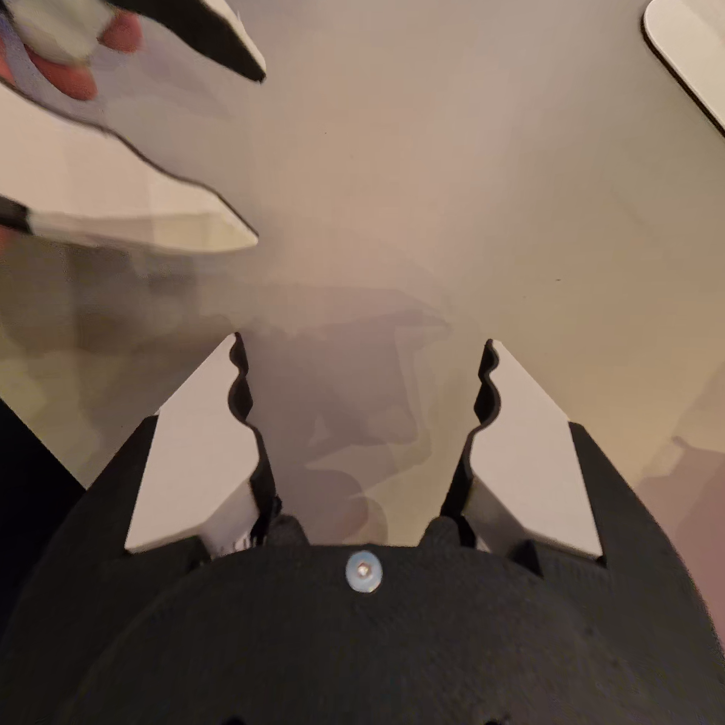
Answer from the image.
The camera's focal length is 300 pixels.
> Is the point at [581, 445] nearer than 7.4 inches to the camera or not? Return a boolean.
True
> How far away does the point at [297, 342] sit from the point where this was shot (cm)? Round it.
15 centimetres
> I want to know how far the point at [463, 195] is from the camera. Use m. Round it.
0.18 metres
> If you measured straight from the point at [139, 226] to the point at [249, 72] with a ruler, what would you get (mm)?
76 millimetres
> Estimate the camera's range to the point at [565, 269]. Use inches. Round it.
7 inches
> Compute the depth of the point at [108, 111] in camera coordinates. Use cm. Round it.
15 centimetres
